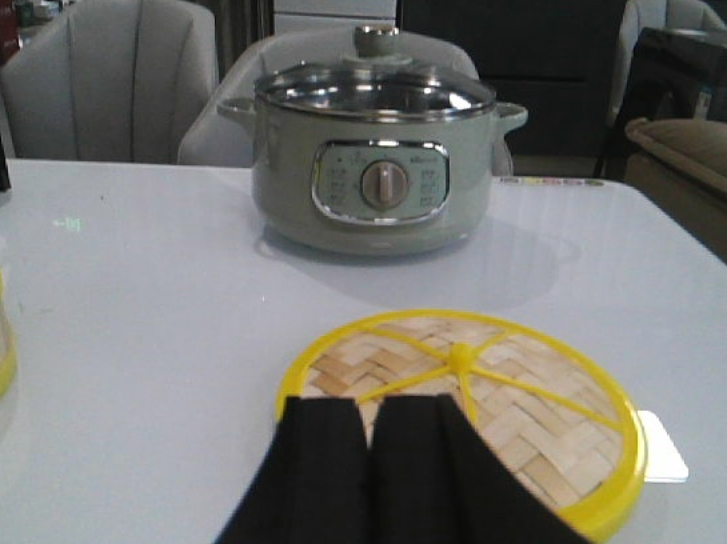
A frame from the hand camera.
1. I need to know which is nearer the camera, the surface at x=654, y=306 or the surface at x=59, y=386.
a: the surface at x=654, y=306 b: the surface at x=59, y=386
b
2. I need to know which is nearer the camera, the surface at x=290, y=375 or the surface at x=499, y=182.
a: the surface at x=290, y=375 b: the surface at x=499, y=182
a
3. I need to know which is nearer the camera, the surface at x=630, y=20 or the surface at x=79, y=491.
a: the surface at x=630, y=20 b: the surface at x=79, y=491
b
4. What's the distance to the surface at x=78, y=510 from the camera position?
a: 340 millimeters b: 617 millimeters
a
